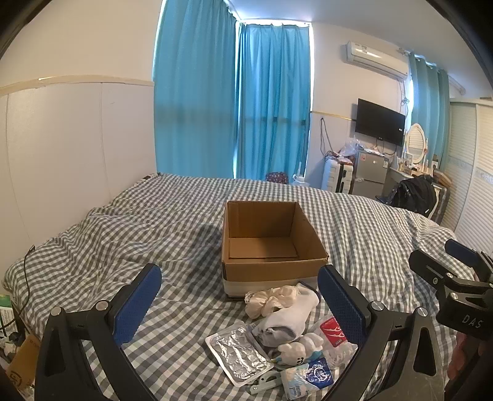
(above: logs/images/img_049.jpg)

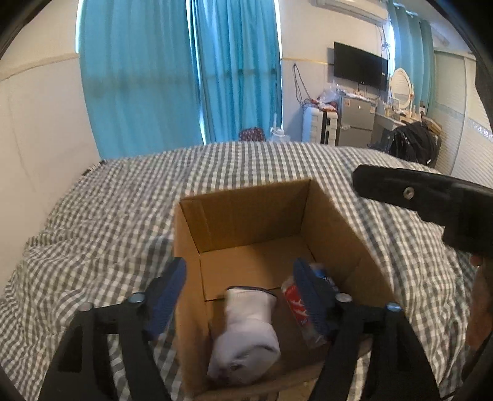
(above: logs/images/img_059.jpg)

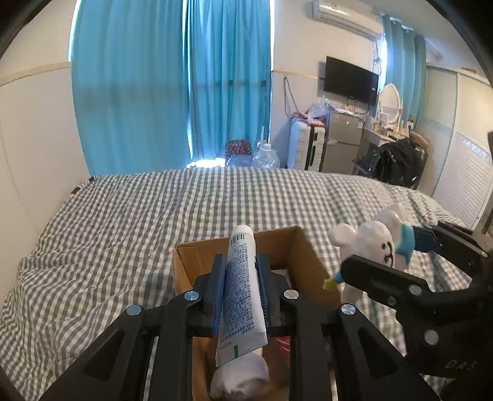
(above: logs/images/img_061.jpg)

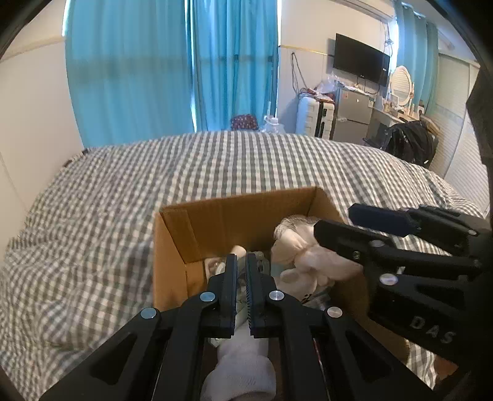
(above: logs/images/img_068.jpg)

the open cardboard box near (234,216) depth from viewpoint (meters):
0.20
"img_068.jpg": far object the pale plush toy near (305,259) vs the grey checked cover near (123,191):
grey checked cover
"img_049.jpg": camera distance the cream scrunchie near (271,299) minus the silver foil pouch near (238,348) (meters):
0.05
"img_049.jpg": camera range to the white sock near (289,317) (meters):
0.23
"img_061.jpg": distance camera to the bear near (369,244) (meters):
0.11
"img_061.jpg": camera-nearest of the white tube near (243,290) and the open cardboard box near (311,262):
white tube
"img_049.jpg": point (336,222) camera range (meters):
0.54
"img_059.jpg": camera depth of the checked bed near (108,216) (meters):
0.35
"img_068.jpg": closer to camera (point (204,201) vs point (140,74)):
point (204,201)
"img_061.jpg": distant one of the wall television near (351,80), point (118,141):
wall television near (351,80)
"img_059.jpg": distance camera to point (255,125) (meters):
2.05
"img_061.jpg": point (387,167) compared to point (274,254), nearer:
point (274,254)
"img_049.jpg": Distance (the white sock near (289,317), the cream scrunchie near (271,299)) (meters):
0.05
